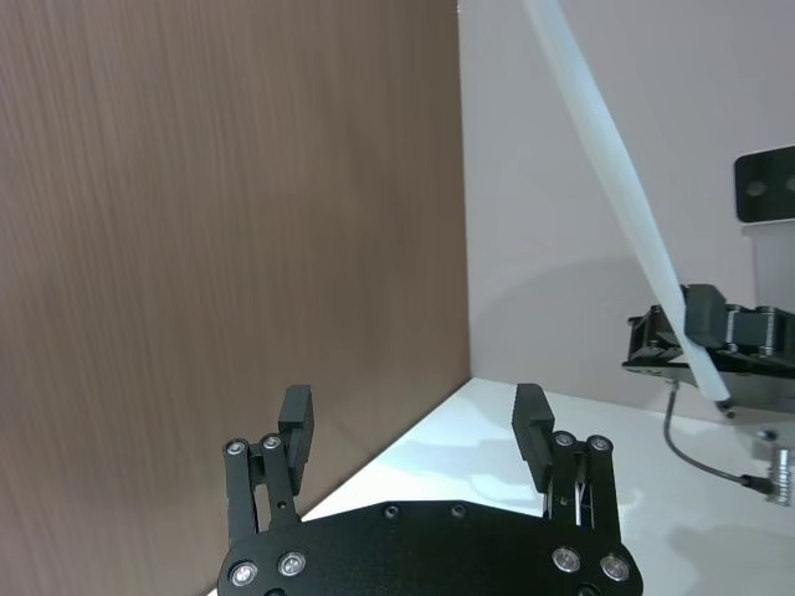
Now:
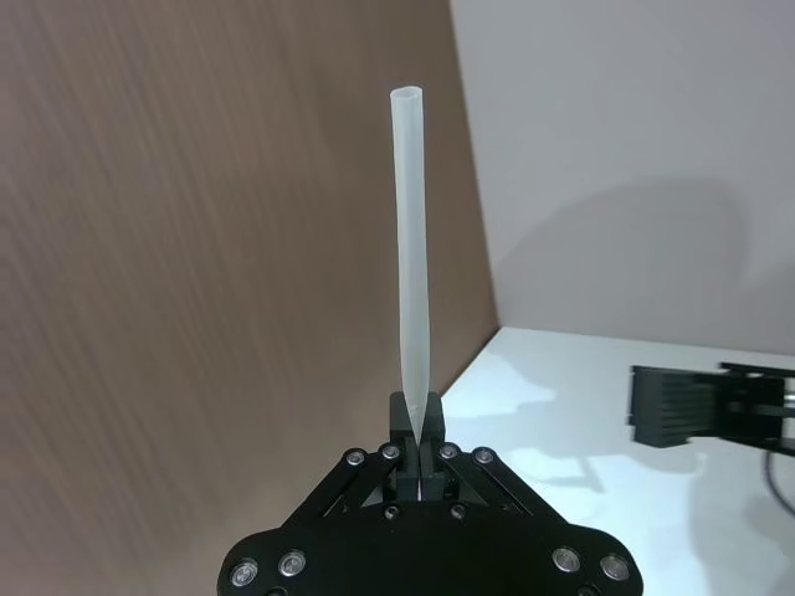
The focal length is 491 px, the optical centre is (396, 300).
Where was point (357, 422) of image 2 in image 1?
[335, 430]
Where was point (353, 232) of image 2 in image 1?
[357, 259]
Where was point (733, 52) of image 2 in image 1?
[679, 161]
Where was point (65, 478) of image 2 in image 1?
[94, 406]
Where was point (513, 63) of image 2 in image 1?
[506, 147]
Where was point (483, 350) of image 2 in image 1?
[454, 394]
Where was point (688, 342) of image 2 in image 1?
[637, 404]
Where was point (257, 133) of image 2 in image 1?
[295, 161]
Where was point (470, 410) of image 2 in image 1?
[436, 440]
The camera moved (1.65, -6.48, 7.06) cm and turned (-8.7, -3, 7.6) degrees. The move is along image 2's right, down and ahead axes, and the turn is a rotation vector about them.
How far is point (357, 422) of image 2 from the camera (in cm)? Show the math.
In image 1: (335, 430)
Lens distortion: small
Corrected for the turn = (335, 430) rotated by (8.7, 3, -7.6) degrees = (375, 357)
Shift in y = 357 − 422 = -65 px
Pixels from centre = 357 − 300 = 57 px
Depth = (focal length × move down − pixels from centre × move ahead) ÷ shift = (491 × (-6.48) − 57 × 7.06) ÷ (-65) = (-3181.68 − 402.42) ÷ (-65) = -3584.1 ÷ (-65) = 55.1 cm
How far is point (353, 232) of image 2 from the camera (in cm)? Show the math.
In image 1: (357, 259)
Lens distortion: small
Corrected for the turn = (357, 259) rotated by (8.7, 3, -7.6) degrees = (372, 187)
Shift in y = 187 − 232 = -45 px
Pixels from centre = 187 − 300 = -113 px
Depth = (focal length × move down − pixels from centre × move ahead) ÷ shift = (491 × (-6.48) − (-113) × 7.06) ÷ (-45) = (-3181.68 − (-797.78)) ÷ (-45) = -2383.9 ÷ (-45) = 53.0 cm
